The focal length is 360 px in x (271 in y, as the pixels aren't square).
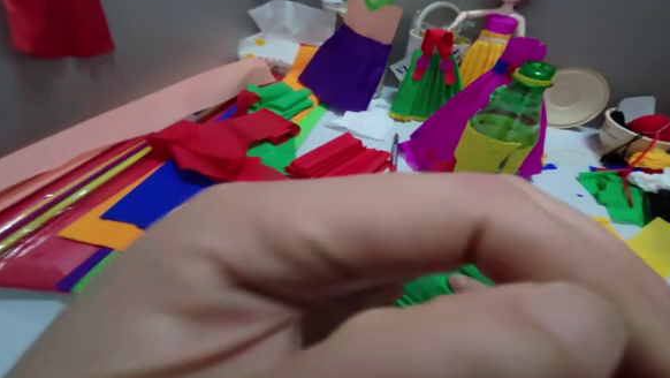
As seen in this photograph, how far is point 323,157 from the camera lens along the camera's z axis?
0.449 metres

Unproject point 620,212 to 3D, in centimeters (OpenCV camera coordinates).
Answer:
(38.1, 4.4, 41.4)

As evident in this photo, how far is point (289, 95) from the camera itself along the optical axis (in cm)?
57.2

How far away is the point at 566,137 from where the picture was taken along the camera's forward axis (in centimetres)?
58.4

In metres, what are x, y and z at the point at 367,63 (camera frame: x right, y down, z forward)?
(0.049, -0.246, 0.516)

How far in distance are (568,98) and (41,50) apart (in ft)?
2.267

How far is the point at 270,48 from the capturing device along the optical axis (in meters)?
0.636

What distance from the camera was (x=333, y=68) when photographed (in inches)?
21.51

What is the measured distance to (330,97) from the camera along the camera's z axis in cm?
57.6

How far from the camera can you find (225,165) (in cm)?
41.3

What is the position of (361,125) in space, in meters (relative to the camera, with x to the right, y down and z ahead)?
(0.042, -0.131, 0.548)

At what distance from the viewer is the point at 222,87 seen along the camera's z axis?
53.3cm

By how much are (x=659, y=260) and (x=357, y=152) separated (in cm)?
40.8

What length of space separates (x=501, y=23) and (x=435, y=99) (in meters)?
0.169

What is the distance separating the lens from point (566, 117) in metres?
0.575
